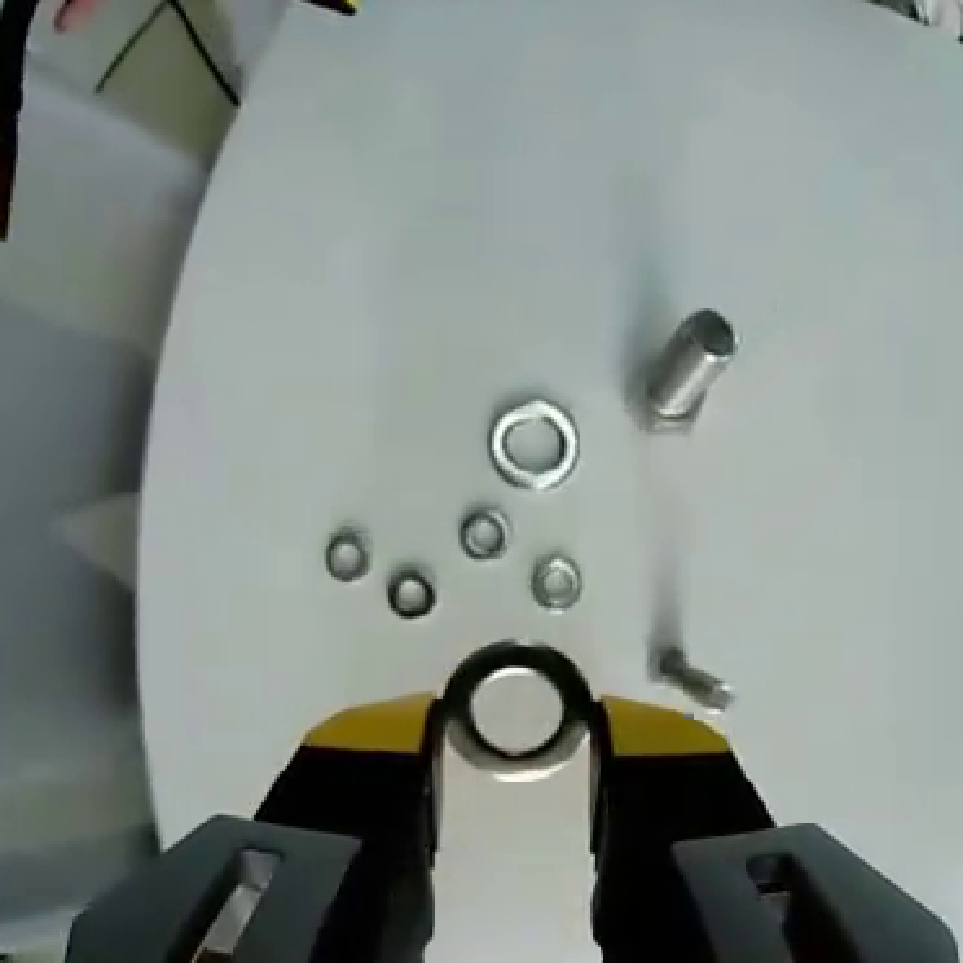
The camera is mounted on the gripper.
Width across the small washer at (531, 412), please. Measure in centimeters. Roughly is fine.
4
